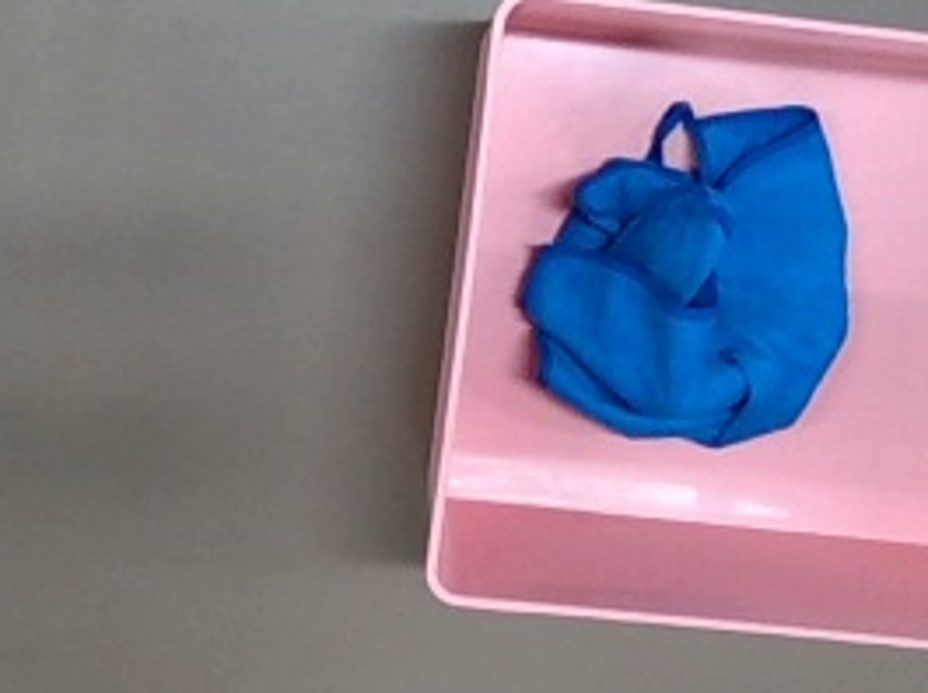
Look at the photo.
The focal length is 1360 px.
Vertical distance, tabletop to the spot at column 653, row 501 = 0.0 cm
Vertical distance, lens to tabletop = 61.2 cm
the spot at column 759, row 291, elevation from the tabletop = 2.6 cm
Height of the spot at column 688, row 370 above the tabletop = 4.0 cm
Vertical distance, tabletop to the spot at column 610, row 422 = 2.8 cm
